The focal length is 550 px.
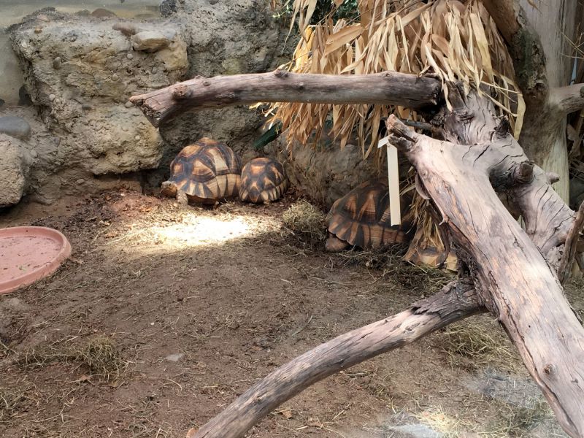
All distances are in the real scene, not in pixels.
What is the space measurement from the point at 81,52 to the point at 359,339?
4658mm

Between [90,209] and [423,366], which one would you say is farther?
[90,209]

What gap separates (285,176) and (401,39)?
2.69 metres

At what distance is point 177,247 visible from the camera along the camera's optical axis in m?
4.38

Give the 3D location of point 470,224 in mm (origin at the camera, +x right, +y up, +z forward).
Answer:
(628, -19, 1926)

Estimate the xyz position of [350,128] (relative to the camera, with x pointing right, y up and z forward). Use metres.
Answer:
(0.41, 0.64, 3.89)

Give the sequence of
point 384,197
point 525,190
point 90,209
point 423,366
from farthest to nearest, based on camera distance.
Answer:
point 90,209 > point 384,197 > point 423,366 > point 525,190

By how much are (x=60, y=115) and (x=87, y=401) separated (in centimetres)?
360

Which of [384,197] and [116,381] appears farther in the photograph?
[384,197]

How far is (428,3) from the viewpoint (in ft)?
11.1

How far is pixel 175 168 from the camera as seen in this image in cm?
572

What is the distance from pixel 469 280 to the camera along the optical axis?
185cm

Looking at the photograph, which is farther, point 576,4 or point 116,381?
point 576,4

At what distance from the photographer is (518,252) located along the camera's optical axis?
1.76 metres

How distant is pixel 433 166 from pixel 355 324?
134cm

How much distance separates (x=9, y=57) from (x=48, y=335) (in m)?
3.51

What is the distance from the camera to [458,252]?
1948mm

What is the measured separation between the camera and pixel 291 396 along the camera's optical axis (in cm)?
170

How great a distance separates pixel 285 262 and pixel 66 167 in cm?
276

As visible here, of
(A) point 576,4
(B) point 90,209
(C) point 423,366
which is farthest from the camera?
(B) point 90,209

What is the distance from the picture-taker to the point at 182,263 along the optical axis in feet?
13.1

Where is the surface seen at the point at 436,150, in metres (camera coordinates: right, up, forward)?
(0.61, 0.29, 2.33)

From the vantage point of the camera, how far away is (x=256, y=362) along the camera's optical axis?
2.91 meters
